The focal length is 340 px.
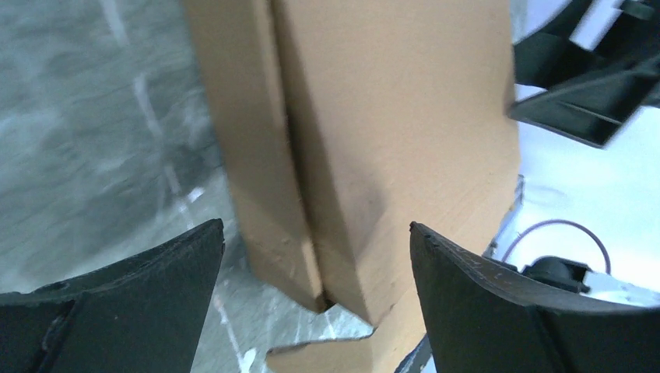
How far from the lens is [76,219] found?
0.143m

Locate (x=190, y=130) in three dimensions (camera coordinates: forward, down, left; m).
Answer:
(0.172, -0.030, 0.071)

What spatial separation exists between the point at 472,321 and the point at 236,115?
0.129 m

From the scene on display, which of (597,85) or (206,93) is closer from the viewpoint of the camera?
(206,93)

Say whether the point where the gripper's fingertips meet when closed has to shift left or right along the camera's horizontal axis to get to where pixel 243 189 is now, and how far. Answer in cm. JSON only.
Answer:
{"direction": "left", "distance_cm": 4.0}

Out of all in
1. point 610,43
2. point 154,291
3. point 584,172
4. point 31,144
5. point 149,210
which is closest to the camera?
point 154,291

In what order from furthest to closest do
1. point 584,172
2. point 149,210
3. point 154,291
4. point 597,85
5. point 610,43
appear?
point 584,172 > point 610,43 > point 597,85 > point 149,210 > point 154,291

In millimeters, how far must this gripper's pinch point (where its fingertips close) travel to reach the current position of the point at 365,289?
39

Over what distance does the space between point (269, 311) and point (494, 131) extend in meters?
0.223

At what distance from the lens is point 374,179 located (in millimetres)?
158

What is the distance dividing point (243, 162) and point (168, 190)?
0.040m

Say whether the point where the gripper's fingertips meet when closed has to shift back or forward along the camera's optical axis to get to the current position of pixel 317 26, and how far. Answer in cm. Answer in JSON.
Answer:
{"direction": "back", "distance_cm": 2.4}

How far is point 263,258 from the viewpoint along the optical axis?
0.643ft

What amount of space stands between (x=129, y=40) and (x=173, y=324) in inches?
4.76

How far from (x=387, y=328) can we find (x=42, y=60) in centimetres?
19.1

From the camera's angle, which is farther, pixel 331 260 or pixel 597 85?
pixel 597 85

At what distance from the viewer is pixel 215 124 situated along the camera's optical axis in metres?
0.178

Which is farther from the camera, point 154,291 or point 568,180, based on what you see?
point 568,180

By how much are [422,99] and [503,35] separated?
0.480 ft

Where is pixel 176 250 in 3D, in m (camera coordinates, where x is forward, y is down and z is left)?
(0.105, 0.019, 0.048)

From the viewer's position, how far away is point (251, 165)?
0.167 metres

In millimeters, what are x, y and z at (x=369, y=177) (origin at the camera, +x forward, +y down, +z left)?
(154, -5, -18)

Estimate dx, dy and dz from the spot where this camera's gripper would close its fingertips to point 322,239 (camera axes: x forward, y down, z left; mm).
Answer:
(8, 6, -3)

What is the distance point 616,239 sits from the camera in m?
0.630

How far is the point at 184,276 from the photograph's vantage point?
10.9cm

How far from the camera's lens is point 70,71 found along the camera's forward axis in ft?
0.433

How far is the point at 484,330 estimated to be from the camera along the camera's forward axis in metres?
0.078
